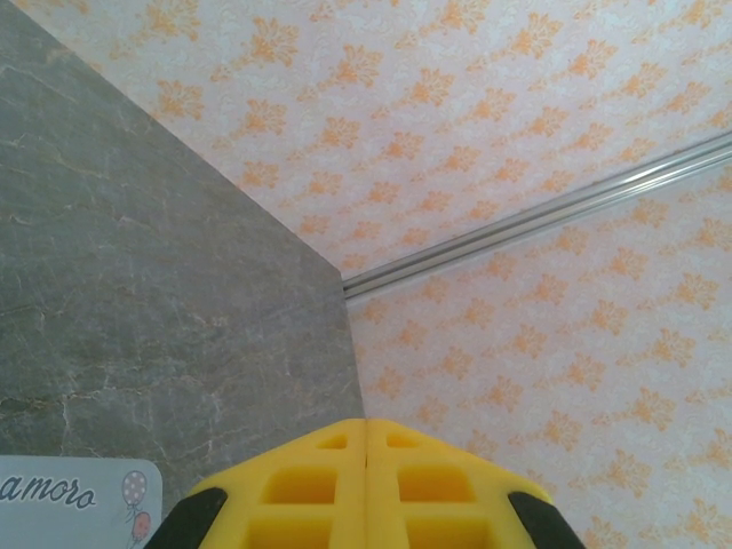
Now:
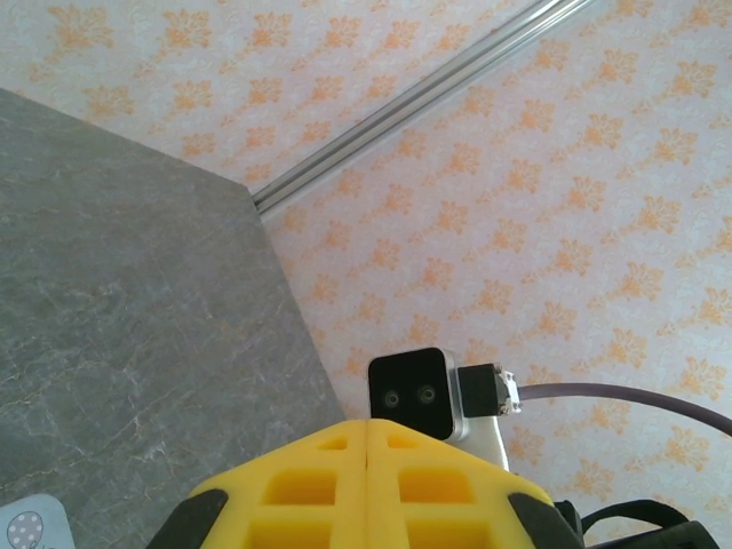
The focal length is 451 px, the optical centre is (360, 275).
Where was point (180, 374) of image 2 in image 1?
[253, 416]
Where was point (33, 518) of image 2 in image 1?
[141, 480]
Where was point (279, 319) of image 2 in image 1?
[343, 398]
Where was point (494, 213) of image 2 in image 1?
[573, 346]
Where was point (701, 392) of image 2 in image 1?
out of view
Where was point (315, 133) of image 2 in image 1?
[414, 238]
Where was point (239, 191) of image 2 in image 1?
[334, 274]
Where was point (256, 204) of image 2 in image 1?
[345, 289]
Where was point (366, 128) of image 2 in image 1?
[461, 244]
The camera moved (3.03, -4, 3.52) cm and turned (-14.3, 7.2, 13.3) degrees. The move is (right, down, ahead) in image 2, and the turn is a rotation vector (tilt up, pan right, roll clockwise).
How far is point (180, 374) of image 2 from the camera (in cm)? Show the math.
In image 1: (253, 416)
Lens distortion: small
Corrected for the turn = (253, 416) rotated by (14.3, -7.2, -13.3) degrees = (221, 329)
Shift in y = 329 - 374 = -45 px
Pixels from centre = 329 - 275 = 54 px
Depth = (focal length × move down - pixels from centre × move ahead) / shift = (451 × (-4) - 54 × 3.52) / (-45) = (-1804 - 190.08) / (-45) = -1994.08 / (-45) = 44.3 cm
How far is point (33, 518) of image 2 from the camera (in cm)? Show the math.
In image 1: (141, 480)
Lens distortion: small
Corrected for the turn = (141, 480) rotated by (14.3, -7.2, -13.3) degrees = (131, 413)
Shift in y = 413 - 518 = -105 px
Pixels from centre = 413 - 275 = 138 px
Depth = (focal length × move down - pixels from centre × move ahead) / shift = (451 × (-4) - 138 × 3.52) / (-105) = (-1804 - 485.76) / (-105) = -2289.76 / (-105) = 21.8 cm
